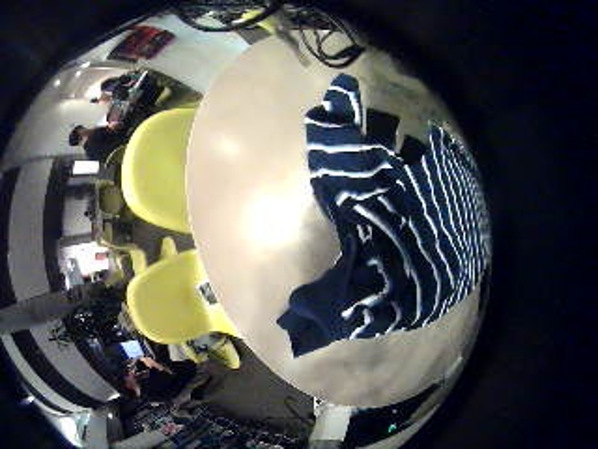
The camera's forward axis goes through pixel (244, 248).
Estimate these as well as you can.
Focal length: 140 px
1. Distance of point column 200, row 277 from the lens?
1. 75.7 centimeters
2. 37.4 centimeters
1
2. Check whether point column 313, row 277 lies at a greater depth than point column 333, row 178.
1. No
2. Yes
2
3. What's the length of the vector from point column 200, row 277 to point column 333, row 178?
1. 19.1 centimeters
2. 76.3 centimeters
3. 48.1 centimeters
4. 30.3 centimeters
2
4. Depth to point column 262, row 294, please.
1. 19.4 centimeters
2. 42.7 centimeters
1
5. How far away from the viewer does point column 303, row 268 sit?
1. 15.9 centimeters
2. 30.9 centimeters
1
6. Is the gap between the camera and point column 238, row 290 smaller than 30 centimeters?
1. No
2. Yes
2
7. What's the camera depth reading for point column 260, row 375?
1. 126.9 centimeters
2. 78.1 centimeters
1
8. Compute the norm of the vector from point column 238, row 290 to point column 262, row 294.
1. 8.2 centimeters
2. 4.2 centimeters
2
